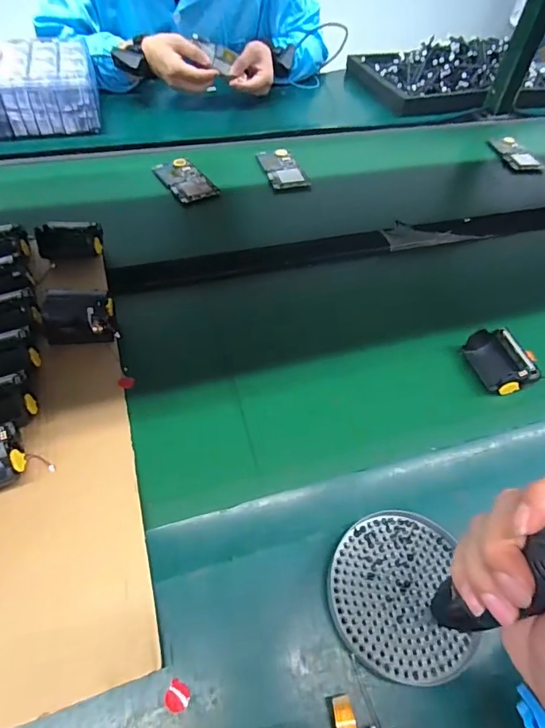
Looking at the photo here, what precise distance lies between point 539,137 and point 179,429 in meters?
0.96

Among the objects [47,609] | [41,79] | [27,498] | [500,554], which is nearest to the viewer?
[500,554]

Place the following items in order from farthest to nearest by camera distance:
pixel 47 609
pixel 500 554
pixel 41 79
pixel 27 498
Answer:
pixel 41 79 → pixel 27 498 → pixel 47 609 → pixel 500 554

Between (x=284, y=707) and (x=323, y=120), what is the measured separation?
1.14m

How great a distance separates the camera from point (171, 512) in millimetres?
372

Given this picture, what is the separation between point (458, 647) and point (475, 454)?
0.546 feet

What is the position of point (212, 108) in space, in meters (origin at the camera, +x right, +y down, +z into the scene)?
(-0.132, -0.561, 0.936)

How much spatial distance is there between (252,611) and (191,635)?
4.7 cm

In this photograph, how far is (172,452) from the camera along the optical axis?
40.4 centimetres

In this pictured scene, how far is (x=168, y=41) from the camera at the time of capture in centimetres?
77.5

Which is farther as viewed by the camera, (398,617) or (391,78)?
(391,78)

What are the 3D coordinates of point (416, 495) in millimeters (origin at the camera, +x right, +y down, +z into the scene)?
(130, 118, 384)

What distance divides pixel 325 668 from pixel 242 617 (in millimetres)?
69

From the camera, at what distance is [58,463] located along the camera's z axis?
386mm

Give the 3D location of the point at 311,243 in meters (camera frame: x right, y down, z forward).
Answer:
(0.056, -0.174, 0.614)

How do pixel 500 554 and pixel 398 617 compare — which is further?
pixel 398 617

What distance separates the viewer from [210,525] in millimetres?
352

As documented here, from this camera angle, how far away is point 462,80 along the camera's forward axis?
2.952ft

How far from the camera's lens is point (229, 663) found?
30.4 centimetres

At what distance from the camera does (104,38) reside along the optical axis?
2.697 ft

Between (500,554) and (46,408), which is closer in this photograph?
(500,554)

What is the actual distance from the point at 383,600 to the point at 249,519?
0.12 m

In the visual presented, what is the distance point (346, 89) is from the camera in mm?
1036
